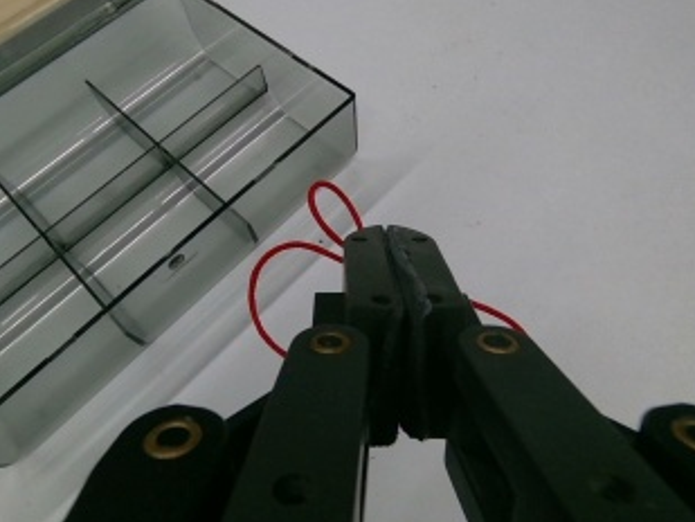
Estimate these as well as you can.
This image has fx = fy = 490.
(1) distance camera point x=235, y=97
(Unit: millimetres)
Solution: About 243 mm.
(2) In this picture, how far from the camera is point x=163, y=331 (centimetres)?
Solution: Maybe 20.0 cm.
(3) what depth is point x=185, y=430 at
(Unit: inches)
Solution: Somewhere near 2.4 in.
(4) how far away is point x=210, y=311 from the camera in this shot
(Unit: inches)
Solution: I'd say 8.0 in.
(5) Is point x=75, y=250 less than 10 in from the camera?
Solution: Yes
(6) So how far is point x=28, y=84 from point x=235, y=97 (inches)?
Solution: Around 3.5 in.
